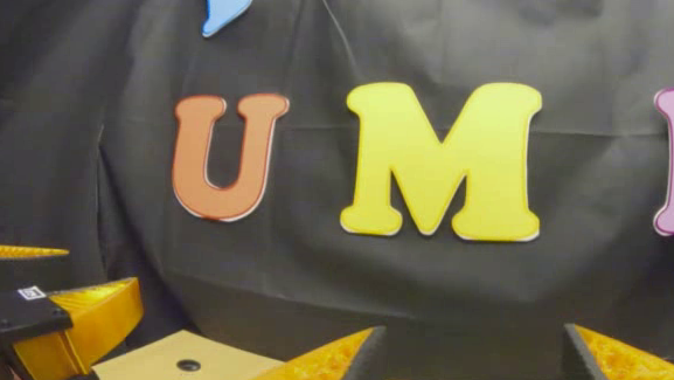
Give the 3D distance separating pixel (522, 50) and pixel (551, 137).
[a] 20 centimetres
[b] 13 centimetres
[a]
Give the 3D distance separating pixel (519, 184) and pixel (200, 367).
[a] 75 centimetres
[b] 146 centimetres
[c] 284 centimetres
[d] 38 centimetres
[a]
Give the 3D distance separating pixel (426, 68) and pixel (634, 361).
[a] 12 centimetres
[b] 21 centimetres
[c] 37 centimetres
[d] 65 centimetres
[d]
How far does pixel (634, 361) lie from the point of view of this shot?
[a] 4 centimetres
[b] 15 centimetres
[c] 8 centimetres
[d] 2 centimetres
[c]
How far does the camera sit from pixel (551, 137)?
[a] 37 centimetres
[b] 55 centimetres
[b]
